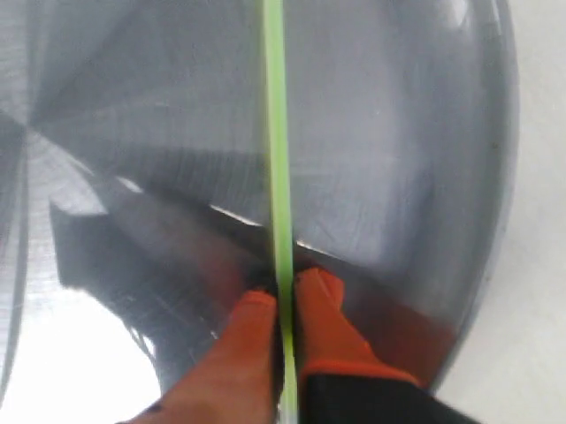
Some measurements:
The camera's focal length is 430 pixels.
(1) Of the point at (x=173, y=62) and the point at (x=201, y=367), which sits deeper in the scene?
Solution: The point at (x=173, y=62)
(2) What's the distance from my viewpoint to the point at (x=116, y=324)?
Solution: 11.2 cm
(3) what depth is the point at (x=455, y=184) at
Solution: 11.7 cm
